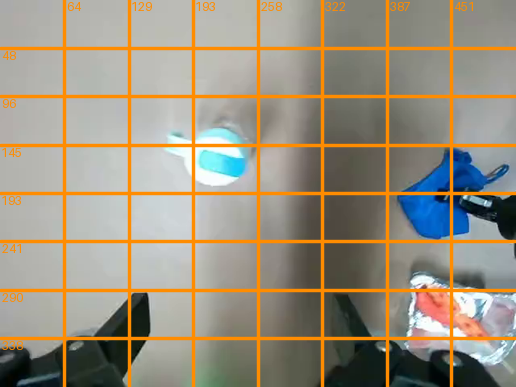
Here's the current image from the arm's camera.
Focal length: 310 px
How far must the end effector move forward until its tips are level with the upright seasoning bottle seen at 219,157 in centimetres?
18.6
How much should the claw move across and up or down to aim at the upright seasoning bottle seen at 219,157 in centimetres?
left: 3.7, then up: 7.0
